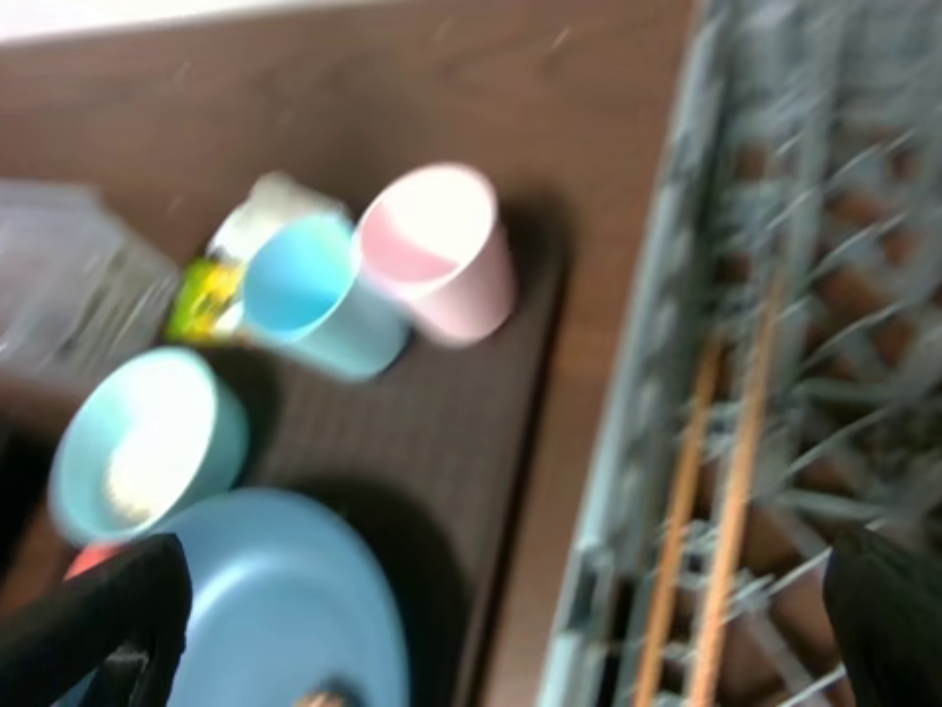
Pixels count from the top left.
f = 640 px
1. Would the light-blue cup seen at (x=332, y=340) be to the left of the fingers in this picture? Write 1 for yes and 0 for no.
1
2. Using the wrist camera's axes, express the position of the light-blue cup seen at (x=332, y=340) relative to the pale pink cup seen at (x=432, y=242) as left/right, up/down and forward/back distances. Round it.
5 centimeters to the left; 6 centimeters down; 2 centimeters back.
